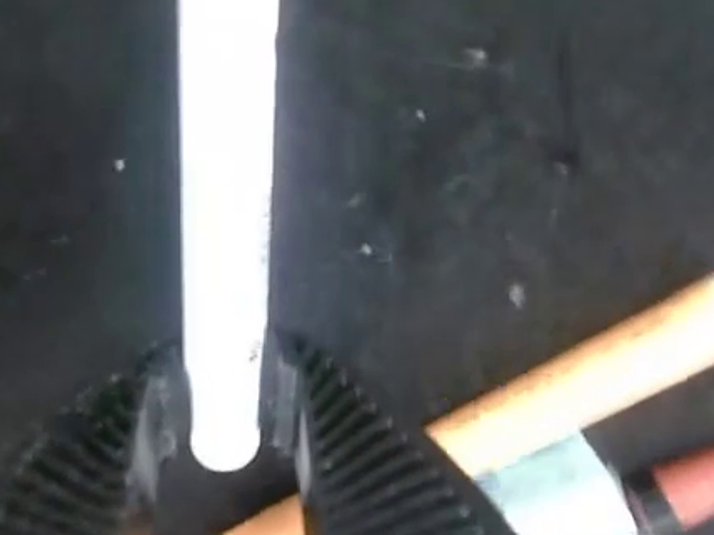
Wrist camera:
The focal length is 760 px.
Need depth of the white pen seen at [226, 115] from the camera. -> 10.4 cm
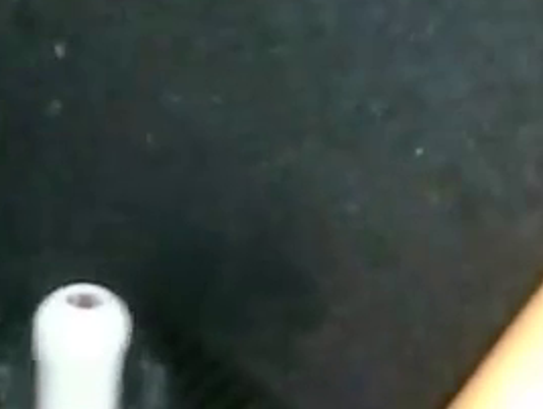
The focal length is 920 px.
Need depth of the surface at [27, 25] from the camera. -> 9.5 cm
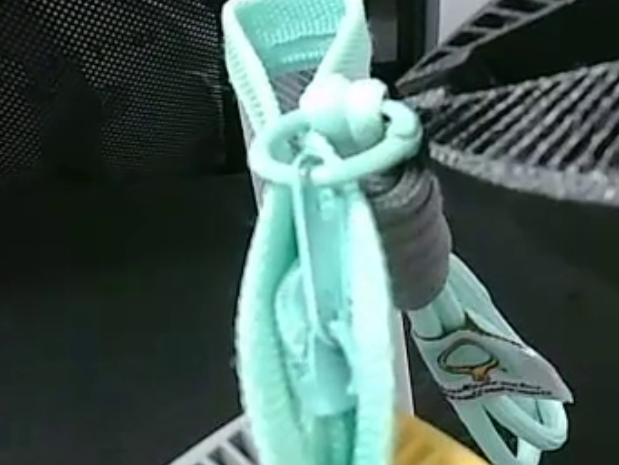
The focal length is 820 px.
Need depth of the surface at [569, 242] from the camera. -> 9.6 cm
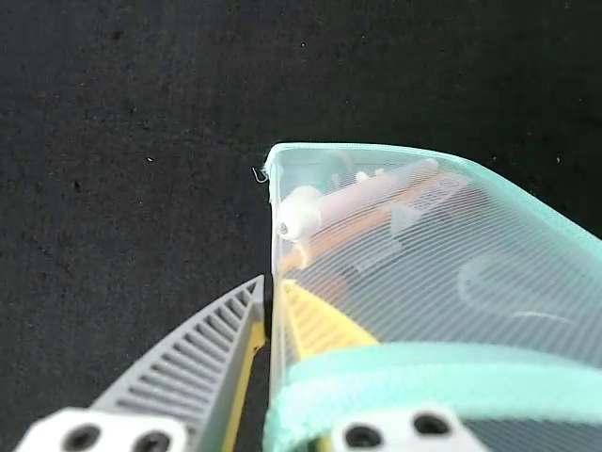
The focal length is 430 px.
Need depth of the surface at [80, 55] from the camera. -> 22.6 cm
